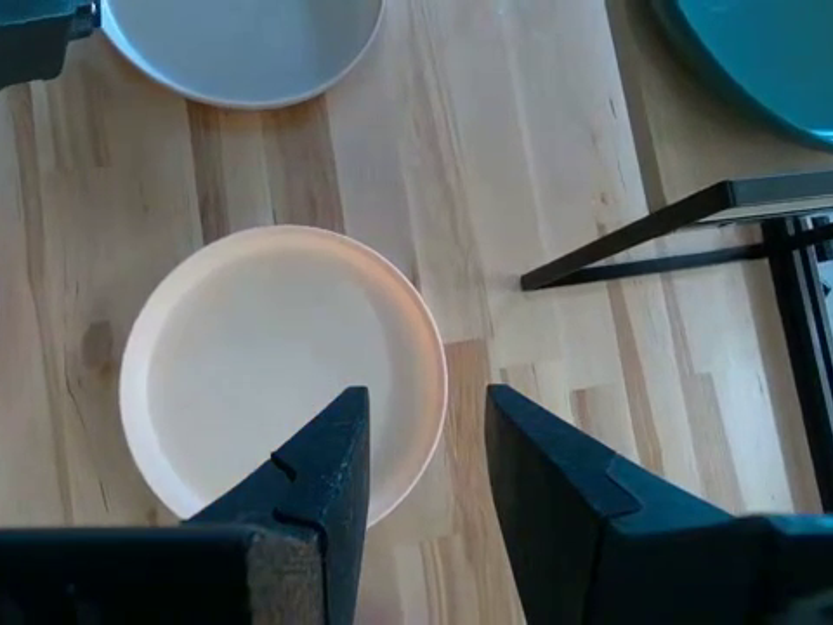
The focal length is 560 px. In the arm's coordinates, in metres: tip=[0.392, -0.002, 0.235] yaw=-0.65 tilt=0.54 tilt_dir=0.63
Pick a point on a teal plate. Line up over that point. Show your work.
Teal plate: at (813, 61)
Spot straight below the gripper: (329, 406)
Gap right in the image ≈ 0.206 m
Gap up in the image ≈ 0.157 m
Image right, in the arm's axes = (cos(yaw), sin(yaw)) = (cos(-0.65), sin(-0.65)) = (0.796, -0.605)
Image up, in the arm's axes = (-sin(yaw), cos(yaw)) = (0.605, 0.796)
Move = gap right · image right + gap up · image up = 0.206 · (0.796, -0.605) + 0.157 · (0.605, 0.796) = (0.259, 0.000) m
Goal = tip + move = (0.392, -0.002) + (0.259, 0.000) = (0.651, -0.002) m
Length of the move = √(0.259² + 0.000²) = 0.259 m
Lined up already (within 0.02 m)? 0.259 ≥ 0.02, so no
